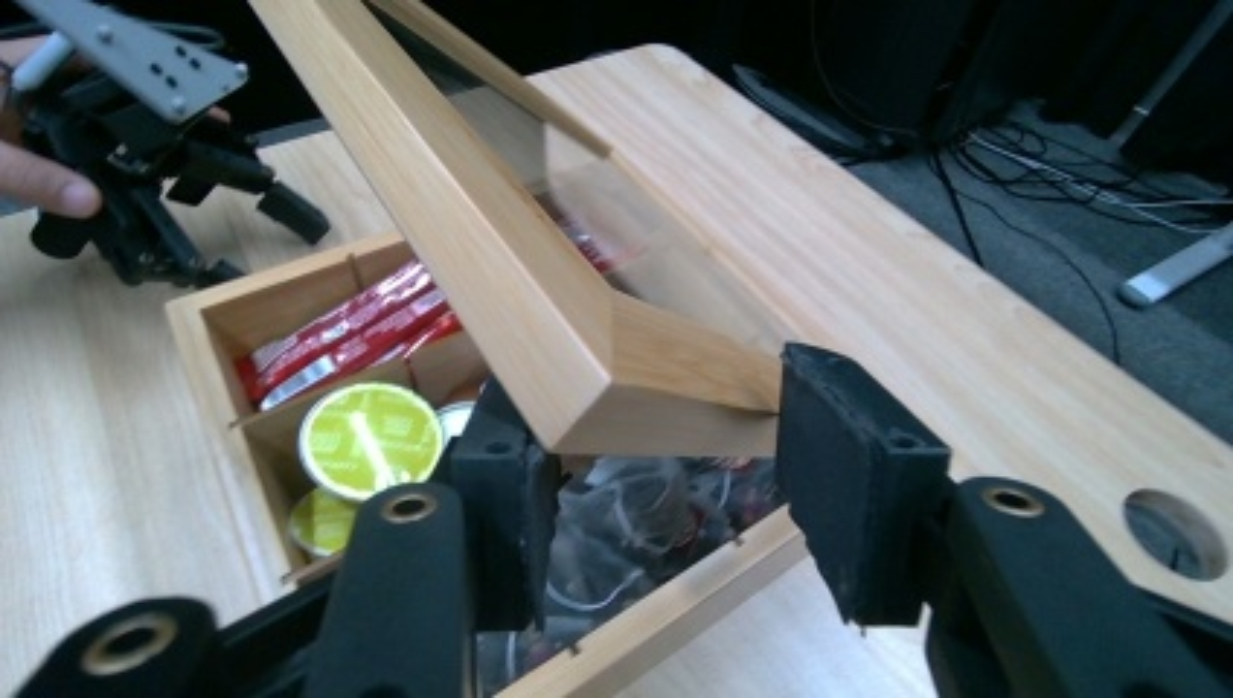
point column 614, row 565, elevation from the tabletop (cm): 5.8
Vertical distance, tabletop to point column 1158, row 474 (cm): 0.0
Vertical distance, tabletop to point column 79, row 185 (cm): 9.0
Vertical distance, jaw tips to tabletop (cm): 20.0
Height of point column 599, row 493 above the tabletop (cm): 7.0
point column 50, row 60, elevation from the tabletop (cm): 13.6
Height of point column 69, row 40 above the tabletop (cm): 14.5
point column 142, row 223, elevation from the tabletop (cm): 6.6
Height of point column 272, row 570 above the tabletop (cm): 7.5
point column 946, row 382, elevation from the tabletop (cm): 0.0
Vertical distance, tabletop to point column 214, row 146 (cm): 6.4
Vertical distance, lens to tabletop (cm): 29.2
